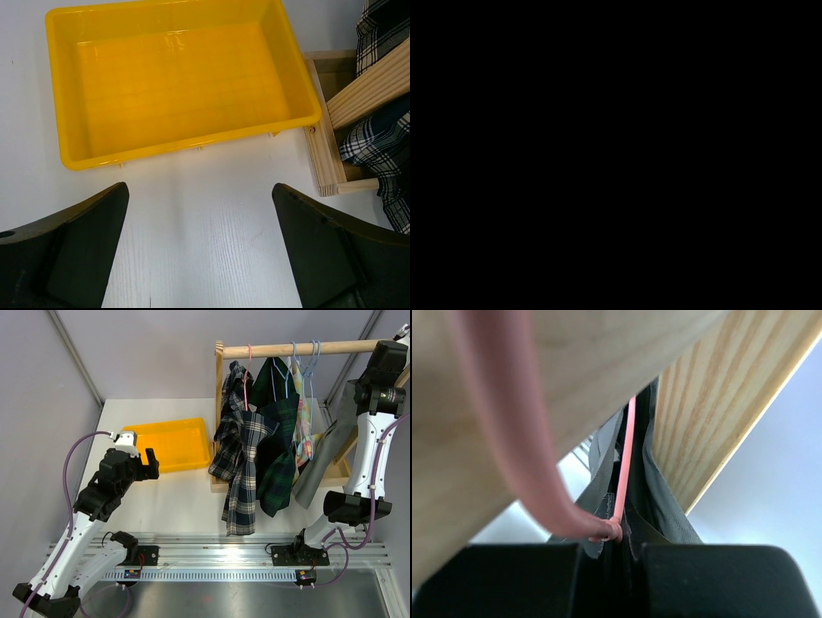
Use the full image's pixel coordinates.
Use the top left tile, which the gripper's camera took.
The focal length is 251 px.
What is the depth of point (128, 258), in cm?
35.0
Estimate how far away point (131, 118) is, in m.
0.396
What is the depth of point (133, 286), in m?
0.342
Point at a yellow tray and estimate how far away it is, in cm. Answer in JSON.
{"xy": [192, 142], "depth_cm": 34.0}
